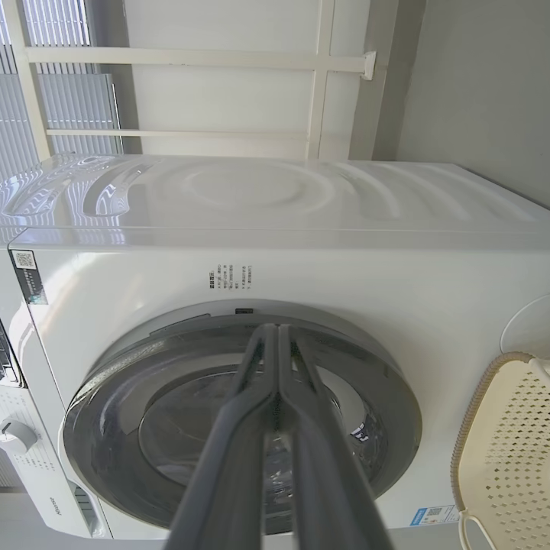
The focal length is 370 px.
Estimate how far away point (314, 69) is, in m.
1.02
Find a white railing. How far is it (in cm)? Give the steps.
Position in the image: (318, 62)
Edge pixels: (20, 79), (327, 79)
Apparent span = 327 − 20 = 307 px
Physical span ≈ 82.8 cm
Distance = focal length × physical span ÷ apparent span = 370 × 82.8 ÷ 307 = 99.8 cm
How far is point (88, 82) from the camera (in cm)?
105.1
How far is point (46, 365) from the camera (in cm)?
44.1
